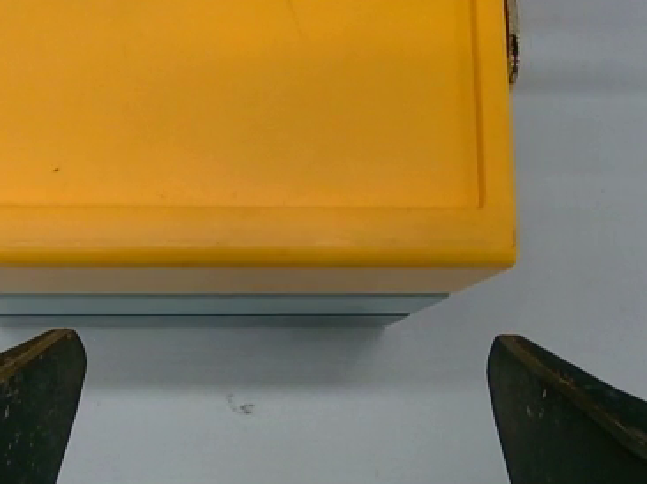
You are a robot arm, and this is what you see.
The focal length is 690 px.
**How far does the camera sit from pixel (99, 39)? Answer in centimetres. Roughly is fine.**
19 centimetres

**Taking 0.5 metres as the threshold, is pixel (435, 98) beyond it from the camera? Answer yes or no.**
no

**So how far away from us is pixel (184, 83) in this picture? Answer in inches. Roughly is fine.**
7 inches

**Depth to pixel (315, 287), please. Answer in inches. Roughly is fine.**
9 inches

